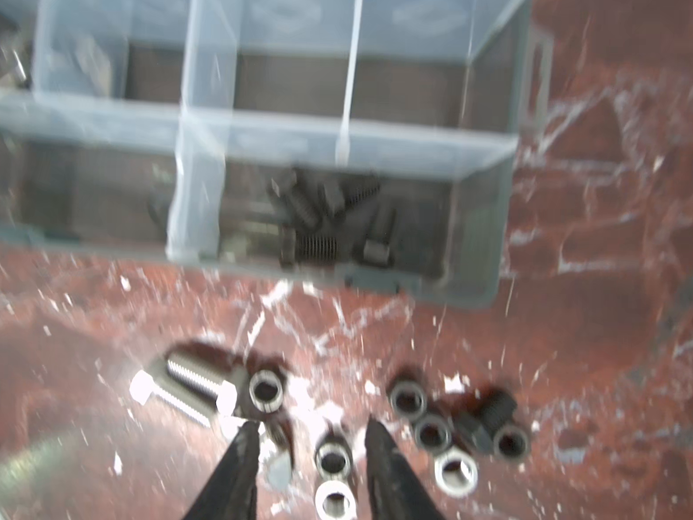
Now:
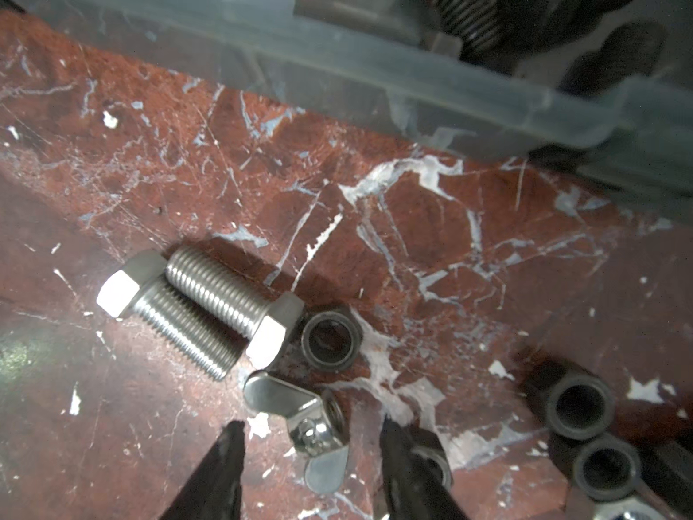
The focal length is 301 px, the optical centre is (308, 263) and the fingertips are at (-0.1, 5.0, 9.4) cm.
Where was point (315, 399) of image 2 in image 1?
[264, 427]
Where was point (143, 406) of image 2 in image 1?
[162, 455]
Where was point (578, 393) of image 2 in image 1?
[404, 395]
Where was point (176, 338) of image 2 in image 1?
[178, 407]
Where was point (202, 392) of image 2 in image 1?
[198, 438]
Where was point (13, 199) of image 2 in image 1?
[70, 337]
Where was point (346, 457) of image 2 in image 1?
[291, 461]
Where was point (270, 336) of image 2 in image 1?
[229, 394]
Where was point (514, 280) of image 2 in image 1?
[366, 332]
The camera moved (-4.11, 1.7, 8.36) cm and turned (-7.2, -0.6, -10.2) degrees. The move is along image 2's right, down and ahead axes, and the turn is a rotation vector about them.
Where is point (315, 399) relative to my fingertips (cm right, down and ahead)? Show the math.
Same point in image 1: (264, 427)
Lens distortion: small
Corrected for the turn = (264, 427) rotated by (7.2, 0.6, 10.2) degrees = (246, 372)
Parallax in x = 246 - 315 = -69 px
Pixels from centre = 246 - 308 = -62 px
Depth = (focal length * move right - pixels from centre * move ahead) / parallax = (301 * (-4.11) - (-62) * 8.36) / (-69) = (-1237.11 - (-518.32)) / (-69) = -718.79 / (-69) = 10.4 cm
Right of the camera ≈ 0.2 cm
Down from the camera ≈ 4.4 cm
Offset = (right, down, depth) - fingertips = (0.2, 4.4, 10.4) - (-0.1, 5.0, 9.4) = (0.3, -0.6, 1.0) cm
If I closed now, would that point be between the fingertips? maybe
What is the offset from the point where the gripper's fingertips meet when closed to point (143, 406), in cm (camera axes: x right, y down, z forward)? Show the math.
Same point in image 1: (162, 455)
Lens distortion: small, but non-square pixels can throw off triangulation
Estimated depth ≈ 12.8 cm
Right of the camera ≈ -7.0 cm
Down from the camera ≈ 5.7 cm
Offset = (right, down, depth) - fingertips = (-7.0, 5.7, 12.8) - (-0.1, 5.0, 9.4) = (-6.9, 0.7, 3.4) cm
If I closed now, would that point be between the fingertips? no
